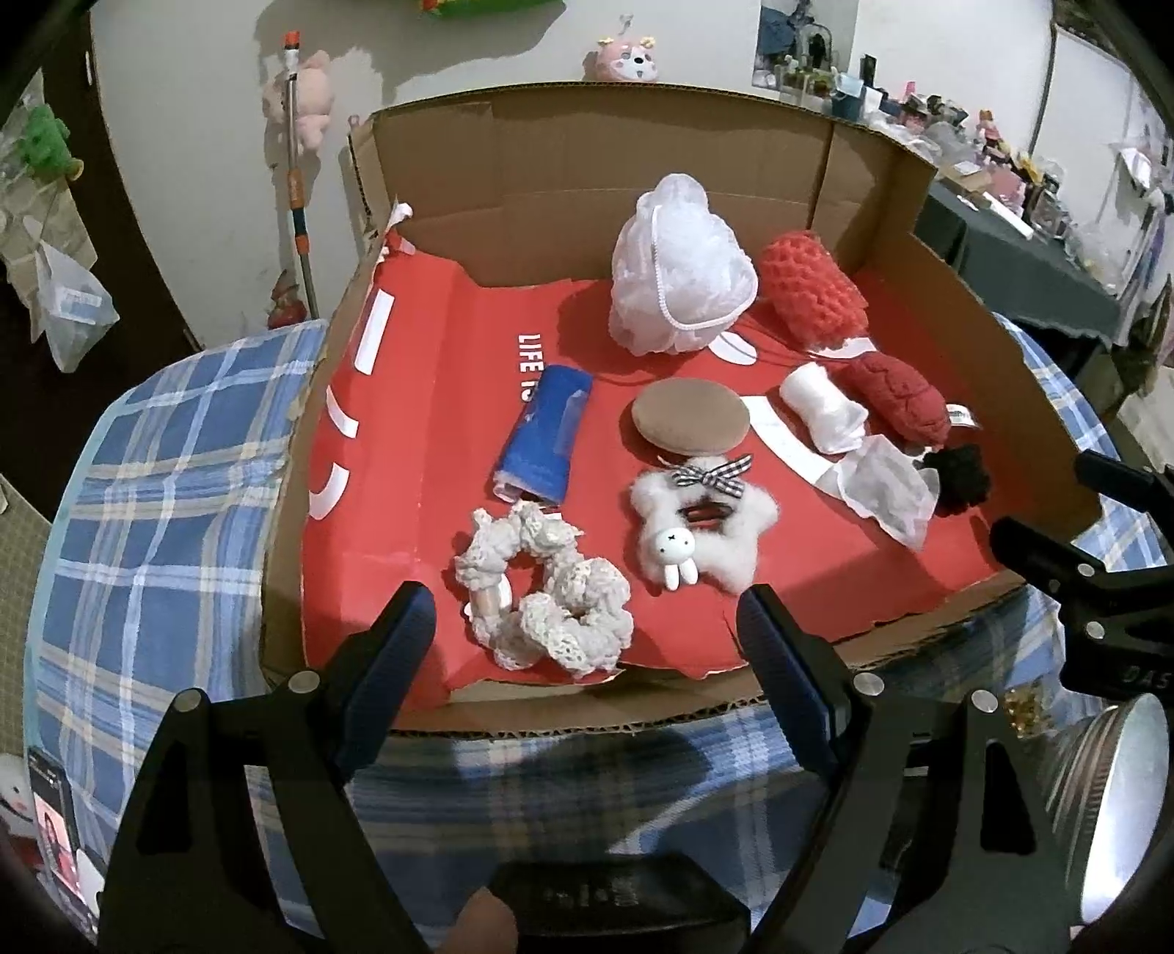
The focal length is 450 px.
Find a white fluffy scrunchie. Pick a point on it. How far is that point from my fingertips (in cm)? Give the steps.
Where the fingertips would meet: pixel (582, 586), depth: about 13.1 cm
White fluffy scrunchie: pixel (577, 624), depth: about 12.5 cm
Forward = object depth - fingertip depth = 12.5 - 13.1 = -0.6 cm
Right of the fingertips: about -0.1 cm
Down from the fingertips: about 1.0 cm
Straight-line distance = sqrt(forward^2 + right^2 + down^2) = sqrt((-0.6)^2 + (-0.1)^2 + 1.0^2) = 1.2 cm
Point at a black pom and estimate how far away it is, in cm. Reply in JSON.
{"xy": [960, 468], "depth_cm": 17.3}
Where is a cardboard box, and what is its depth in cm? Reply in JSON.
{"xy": [523, 183], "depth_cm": 22.5}
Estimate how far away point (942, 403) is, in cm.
19.2
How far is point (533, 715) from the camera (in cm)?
11.6
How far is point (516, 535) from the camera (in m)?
0.154
